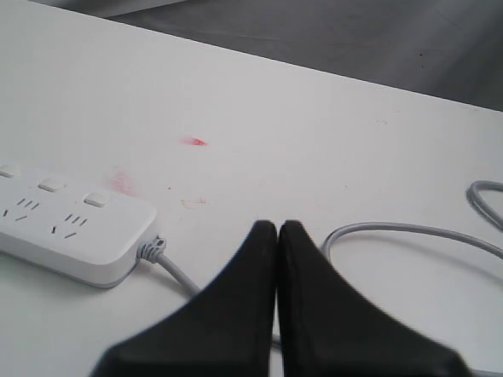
**Question:** Which sideways error, left or right from the camera's view, does the gripper have when the power strip is the reference?
**Answer:** right

**Question:** Does the right side of the frame lie nearer to the switch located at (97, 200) than the left side does?
**Answer:** no

